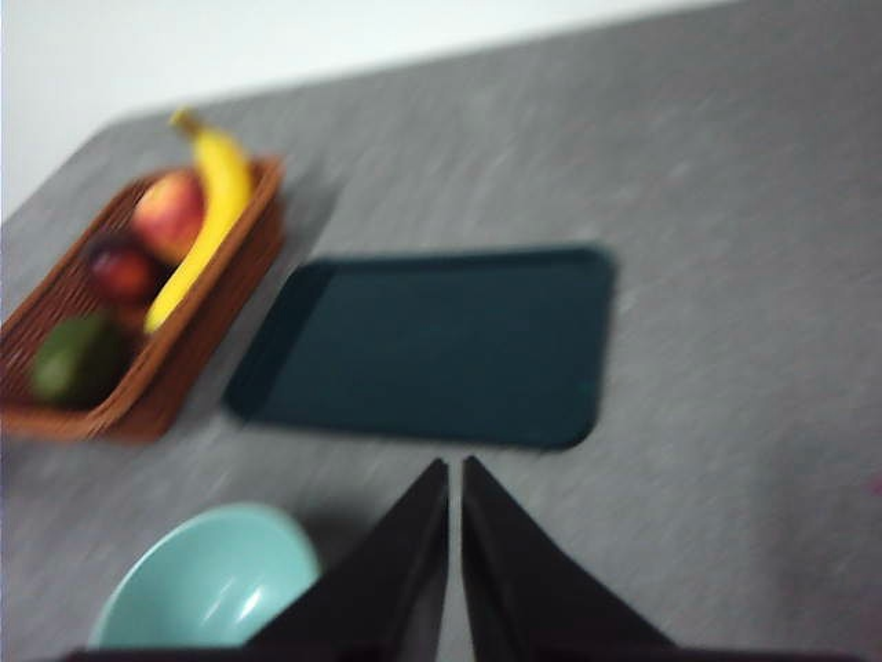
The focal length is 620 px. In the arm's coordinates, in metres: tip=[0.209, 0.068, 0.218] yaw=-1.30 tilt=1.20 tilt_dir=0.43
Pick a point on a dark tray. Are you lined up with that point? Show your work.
Dark tray: at (434, 346)
Going straight down, the gripper lands: below the image
Error right in the image ≈ -0.082 m
Error up in the image ≈ 0.226 m
Image right, in the arm's axes = (cos(yaw), sin(yaw)) = (cos(-1.30), sin(-1.30)) = (0.267, -0.964)
Image up, in the arm's axes = (-sin(yaw), cos(yaw)) = (0.964, 0.267)
Move = error right × image right + error up × image up = -0.082 × (0.267, -0.964) + 0.226 × (0.964, 0.267) = (0.196, 0.139) m
Goal = tip + move = (0.209, 0.068) + (0.196, 0.139) = (0.405, 0.207) m
Distance to move = √(0.196² + 0.139²) = 0.240 m
Lined up (within 0.02 m)? 0.240 ≥ 0.02, so no
